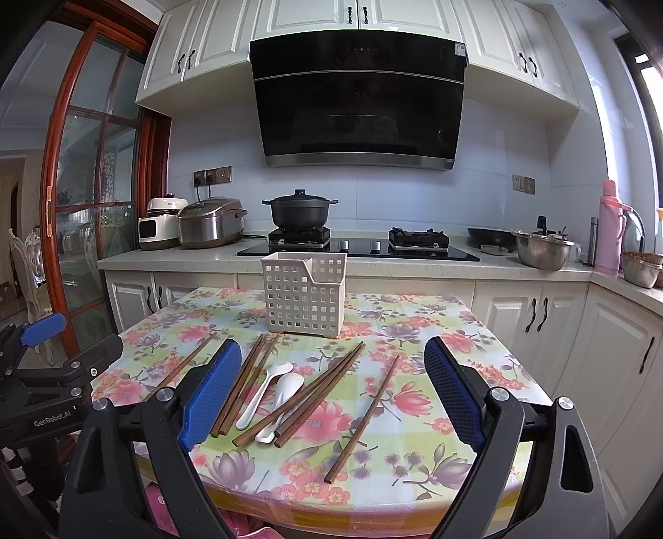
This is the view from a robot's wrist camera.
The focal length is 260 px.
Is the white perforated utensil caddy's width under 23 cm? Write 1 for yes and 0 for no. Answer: 1
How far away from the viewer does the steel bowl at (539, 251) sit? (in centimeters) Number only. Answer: 63.6
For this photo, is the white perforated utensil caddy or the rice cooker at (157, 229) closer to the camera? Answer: white perforated utensil caddy
